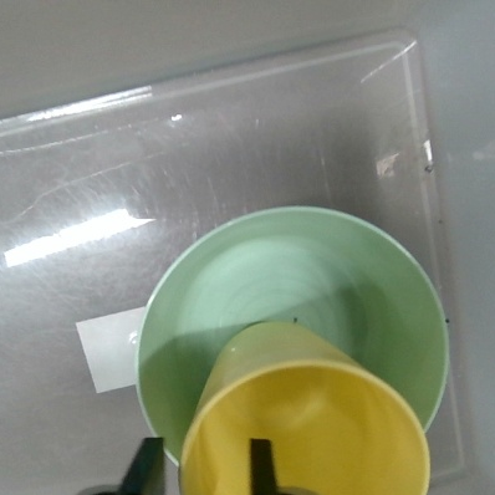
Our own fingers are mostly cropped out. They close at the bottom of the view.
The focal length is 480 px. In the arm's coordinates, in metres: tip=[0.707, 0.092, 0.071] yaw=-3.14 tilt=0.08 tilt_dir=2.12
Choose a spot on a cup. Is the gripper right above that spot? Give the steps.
Cup: at (348, 440)
Going straight down, the gripper lands at: (205, 486)
Offset right in the image ~ 0.058 m
Offset up in the image ~ -0.001 m
Image right, in the arm's axes = (cos(yaw), sin(yaw)) = (cos(-3.14), sin(-3.14)) = (-1.000, -0.002)
Image up, in the arm's axes = (-sin(yaw), cos(yaw)) = (0.002, -1.000)
Move = offset right * image right + offset up * image up = 0.058 * (-1.000, -0.002) + (-0.001) * (0.002, -1.000) = (-0.058, 0.001) m
New position = tip + move = (0.707, 0.092) + (-0.058, 0.001) = (0.649, 0.093) m
Length of the move = sqrt((-0.058)**2 + 0.001**2) = 0.058 m
Lined up (within 0.02 m)? 0.058 >= 0.02, so no
